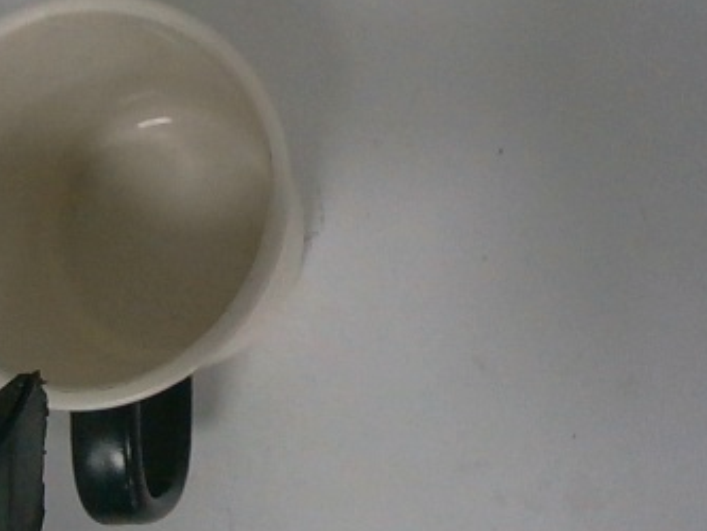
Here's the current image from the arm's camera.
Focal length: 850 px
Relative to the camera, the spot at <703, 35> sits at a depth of 0.27 m.
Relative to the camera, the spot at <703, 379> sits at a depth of 0.27 m.
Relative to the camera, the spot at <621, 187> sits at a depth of 0.27 m.
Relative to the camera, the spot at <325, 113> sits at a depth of 0.27 m.
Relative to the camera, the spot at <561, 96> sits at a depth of 0.27 m.
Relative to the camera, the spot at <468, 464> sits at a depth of 0.27 m.
